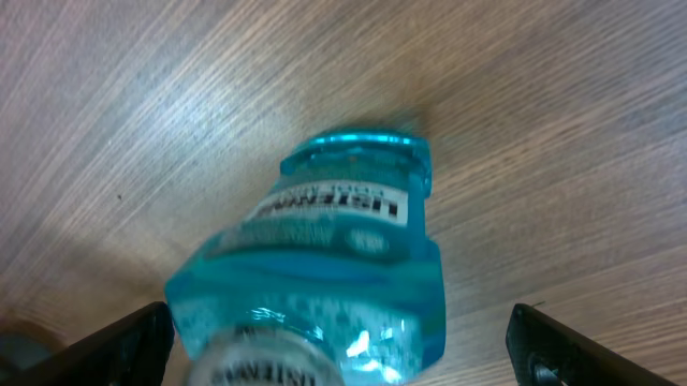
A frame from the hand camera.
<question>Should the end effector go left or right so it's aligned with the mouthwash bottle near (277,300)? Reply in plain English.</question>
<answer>From what I can see, left.</answer>
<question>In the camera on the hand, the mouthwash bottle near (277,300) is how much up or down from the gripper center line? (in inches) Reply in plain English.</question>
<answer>0.4 inches up in the tool frame.</answer>
